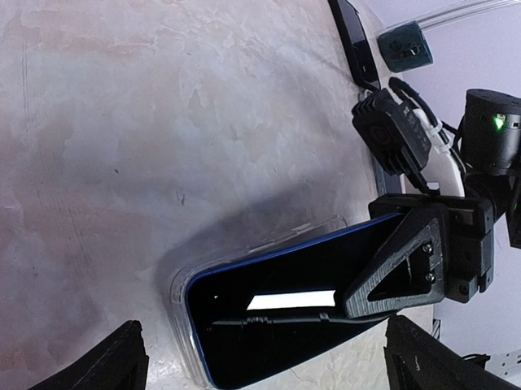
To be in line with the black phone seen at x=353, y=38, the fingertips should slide 12.4 centimetres right.
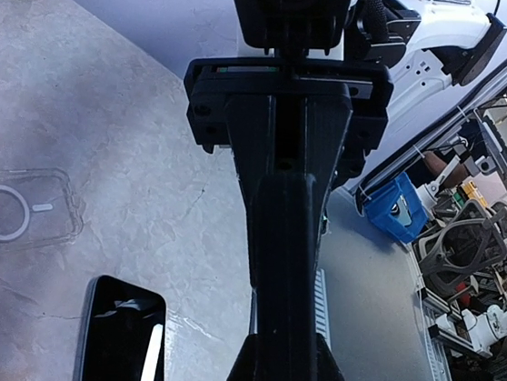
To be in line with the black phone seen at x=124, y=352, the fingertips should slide 12.7 centimetres left.
